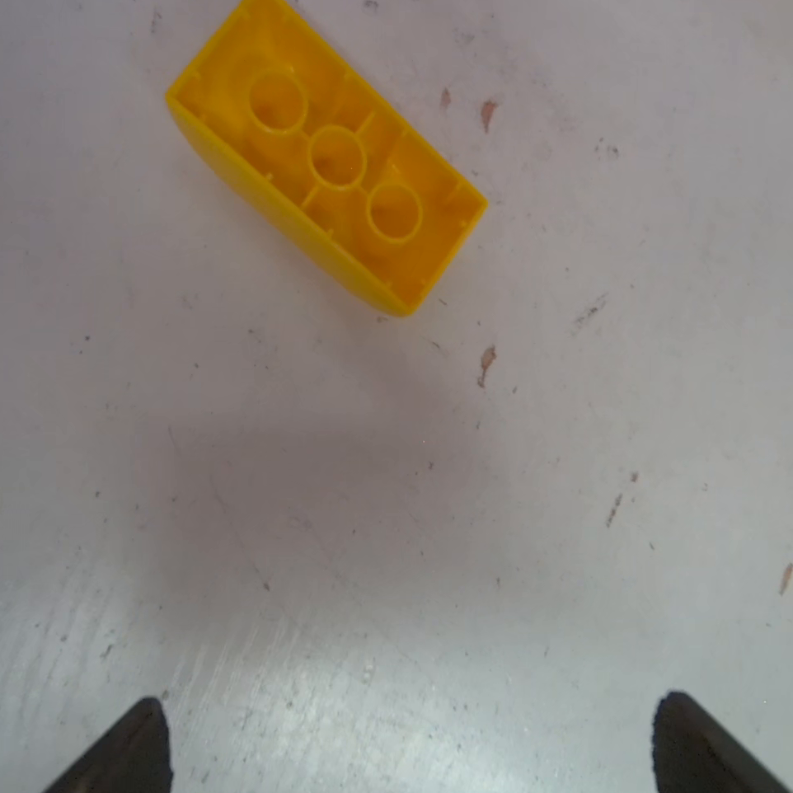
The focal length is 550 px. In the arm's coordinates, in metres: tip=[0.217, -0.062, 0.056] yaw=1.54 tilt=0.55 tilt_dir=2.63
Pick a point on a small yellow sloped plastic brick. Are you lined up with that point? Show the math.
Small yellow sloped plastic brick: at (280, 116)
Going straight down, the gripper lands at: (344, 634)
Offset right in the image ≈ -0.017 m
Offset up in the image ≈ 0.112 m
Image right, in the arm's axes = (cos(yaw), sin(yaw)) = (cos(1.54), sin(1.54)) = (0.031, 1.000)
Image up, in the arm's axes = (-sin(yaw), cos(yaw)) = (-1.000, 0.031)
Move = offset right × image right + offset up × image up = -0.017 × (0.031, 1.000) + 0.112 × (-1.000, 0.031) = (-0.113, -0.014) m
New position = tip + move = (0.217, -0.062) + (-0.113, -0.014) = (0.104, -0.076) m
Length of the move = √((-0.113)² + (-0.014)²) = 0.114 m
Lined up (within 0.02 m)? 0.114 ≥ 0.02, so no
